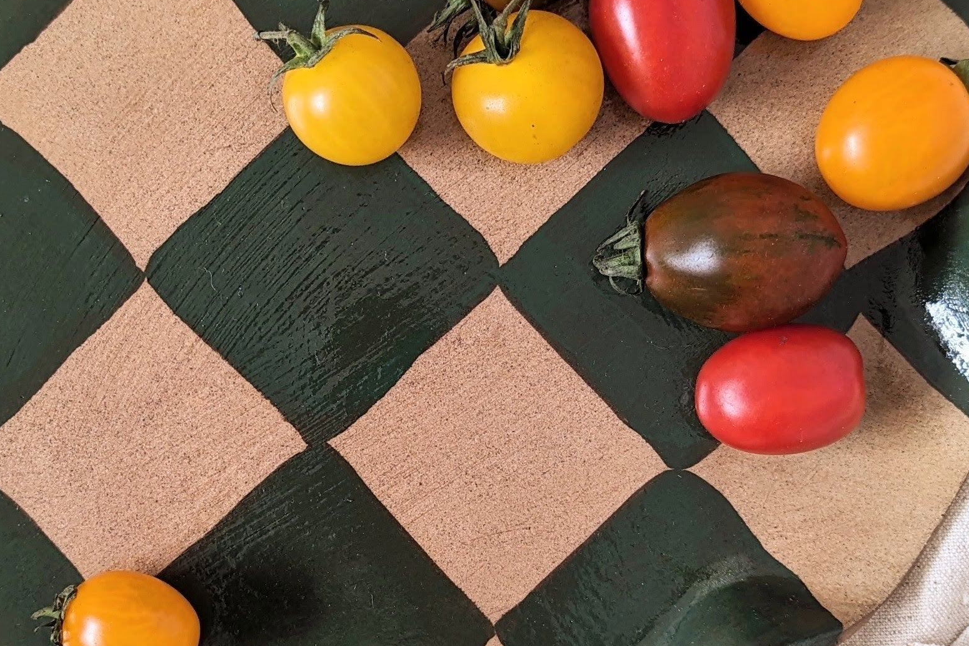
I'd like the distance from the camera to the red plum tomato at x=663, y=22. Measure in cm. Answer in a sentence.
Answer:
The range from the camera to the red plum tomato at x=663, y=22 is 43.1cm.
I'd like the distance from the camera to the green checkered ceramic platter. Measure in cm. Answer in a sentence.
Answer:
The range from the camera to the green checkered ceramic platter is 46.5cm.
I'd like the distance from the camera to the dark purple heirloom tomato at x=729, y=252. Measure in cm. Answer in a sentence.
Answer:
The range from the camera to the dark purple heirloom tomato at x=729, y=252 is 42.8cm.
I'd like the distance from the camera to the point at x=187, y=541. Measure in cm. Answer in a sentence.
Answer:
The range from the camera to the point at x=187, y=541 is 46.6cm.
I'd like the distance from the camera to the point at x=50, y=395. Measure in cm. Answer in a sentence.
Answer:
The range from the camera to the point at x=50, y=395 is 46.7cm.
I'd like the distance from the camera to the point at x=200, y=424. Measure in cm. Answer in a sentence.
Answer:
The range from the camera to the point at x=200, y=424 is 46.6cm.
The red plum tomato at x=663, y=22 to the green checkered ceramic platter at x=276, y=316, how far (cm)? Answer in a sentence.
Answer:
From the red plum tomato at x=663, y=22 to the green checkered ceramic platter at x=276, y=316 it is 11.5cm.
